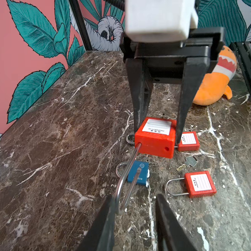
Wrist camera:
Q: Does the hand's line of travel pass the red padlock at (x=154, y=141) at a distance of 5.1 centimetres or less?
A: Yes.
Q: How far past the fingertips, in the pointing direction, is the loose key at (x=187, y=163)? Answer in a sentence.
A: The gripper's remaining advance to be level with the loose key at (x=187, y=163) is 17.3 centimetres.
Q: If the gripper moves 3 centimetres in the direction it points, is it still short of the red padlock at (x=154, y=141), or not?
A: Yes.
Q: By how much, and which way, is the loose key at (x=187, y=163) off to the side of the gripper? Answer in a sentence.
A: Compared with the fingertips, the loose key at (x=187, y=163) sits off to the side by 11.9 centimetres to the right.
